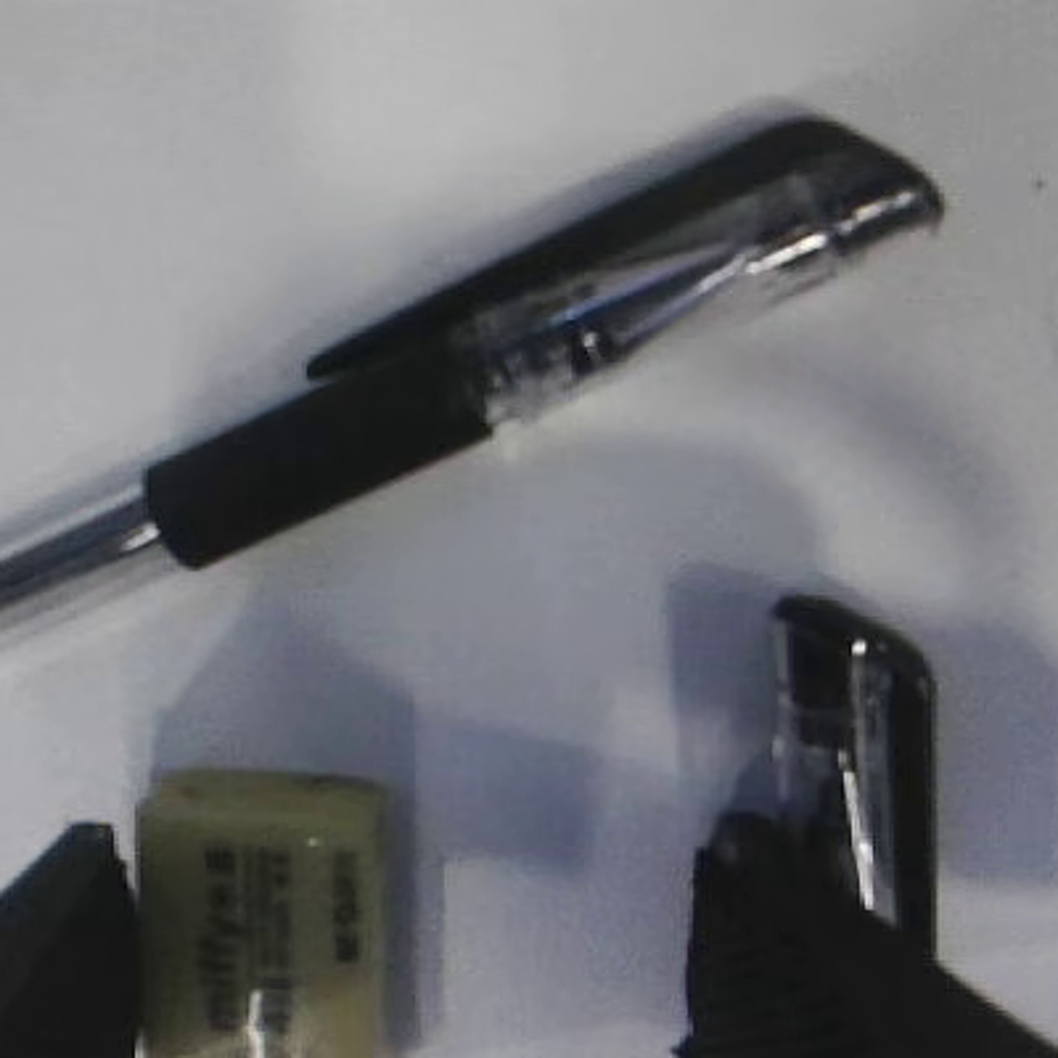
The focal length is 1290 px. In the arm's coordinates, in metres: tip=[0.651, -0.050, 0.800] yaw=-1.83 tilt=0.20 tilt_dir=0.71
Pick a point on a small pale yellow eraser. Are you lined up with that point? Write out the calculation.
Small pale yellow eraser: pixel (271, 961)
Where the gripper would land: (407, 856)
Gap right in the image: about -0.012 m
Gap up in the image: about -0.006 m
Image right, in the arm's axes = (cos(yaw), sin(yaw)) = (cos(-1.83), sin(-1.83)) = (-0.256, -0.967)
Image up, in the arm's axes = (-sin(yaw), cos(yaw)) = (0.967, -0.256)
Move = gap right * image right + gap up * image up = -0.012 * (-0.256, -0.967) + (-0.006) * (0.967, -0.256) = (-0.003, 0.013) m
Goal = tip + move = (0.651, -0.050) + (-0.003, 0.013) = (0.648, -0.037) m
Length of the move = sqrt((-0.003)^2 + 0.013^2) = 0.013 m
Lined up (within 0.02 m)? 0.013 < 0.02, so yes
